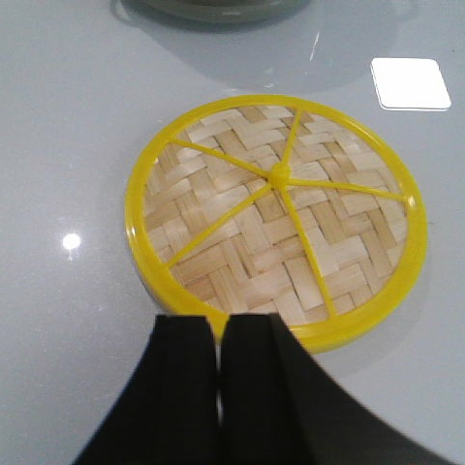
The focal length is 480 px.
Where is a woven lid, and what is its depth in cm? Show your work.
Position in the image: (268, 203)
Endpoints: (127, 195), (424, 244)
Apparent size = sqrt((424 - 127)**2 + (244 - 195)**2) = 301 px
True size ~ 21.3 cm
Distance = focal length * true size / apparent size = 480 * 21.3 / 301 = 34.0 cm
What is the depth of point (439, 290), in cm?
33.9
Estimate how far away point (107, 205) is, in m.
0.367
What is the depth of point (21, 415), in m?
0.284
